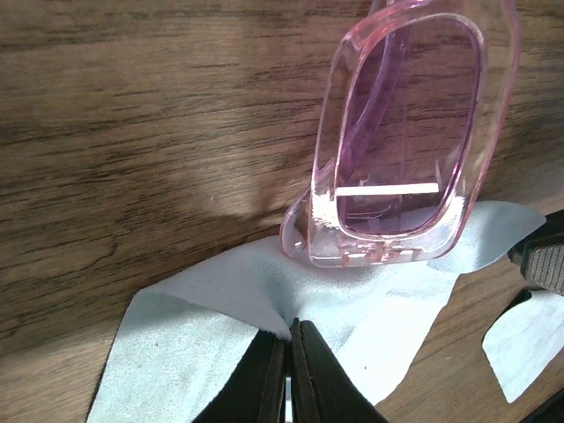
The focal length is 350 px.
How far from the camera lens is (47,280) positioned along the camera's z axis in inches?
2.99

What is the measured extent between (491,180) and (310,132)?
0.10 m

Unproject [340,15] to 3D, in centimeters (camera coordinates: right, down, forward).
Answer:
(1.4, -4.9, 8.5)

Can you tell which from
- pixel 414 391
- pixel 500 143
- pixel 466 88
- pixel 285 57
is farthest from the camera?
pixel 414 391

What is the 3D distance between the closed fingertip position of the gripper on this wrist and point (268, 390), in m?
0.04

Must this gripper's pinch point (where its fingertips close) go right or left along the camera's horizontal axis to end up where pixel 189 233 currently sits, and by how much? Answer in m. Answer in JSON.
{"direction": "left", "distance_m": 0.025}

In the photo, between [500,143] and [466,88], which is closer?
[466,88]

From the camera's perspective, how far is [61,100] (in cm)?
6.5

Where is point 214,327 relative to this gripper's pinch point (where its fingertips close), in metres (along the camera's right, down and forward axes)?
(-0.021, -0.002, 0.005)

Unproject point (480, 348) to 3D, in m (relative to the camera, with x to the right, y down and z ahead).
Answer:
(0.120, 0.082, 0.210)

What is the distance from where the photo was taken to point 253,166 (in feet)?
0.29

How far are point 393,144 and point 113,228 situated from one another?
8.3cm

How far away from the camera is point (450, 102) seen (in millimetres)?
115

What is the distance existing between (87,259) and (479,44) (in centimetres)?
9.7

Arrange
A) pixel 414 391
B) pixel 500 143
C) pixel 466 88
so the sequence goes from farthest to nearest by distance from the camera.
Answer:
1. pixel 414 391
2. pixel 500 143
3. pixel 466 88

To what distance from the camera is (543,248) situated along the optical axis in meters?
0.12

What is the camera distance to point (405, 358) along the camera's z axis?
0.538ft

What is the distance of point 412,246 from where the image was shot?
93 millimetres

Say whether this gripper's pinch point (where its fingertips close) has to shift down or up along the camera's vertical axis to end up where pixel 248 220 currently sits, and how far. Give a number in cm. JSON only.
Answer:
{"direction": "up", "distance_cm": 3.3}

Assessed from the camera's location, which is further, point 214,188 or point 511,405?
point 511,405

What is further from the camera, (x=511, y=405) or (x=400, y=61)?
(x=511, y=405)

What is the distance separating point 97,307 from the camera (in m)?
0.08

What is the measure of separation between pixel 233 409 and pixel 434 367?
17.1cm

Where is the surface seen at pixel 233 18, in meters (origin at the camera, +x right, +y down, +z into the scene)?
(-0.011, -0.042, 0.074)

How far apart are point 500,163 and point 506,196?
0.02 meters

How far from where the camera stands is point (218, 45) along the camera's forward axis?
0.07 metres
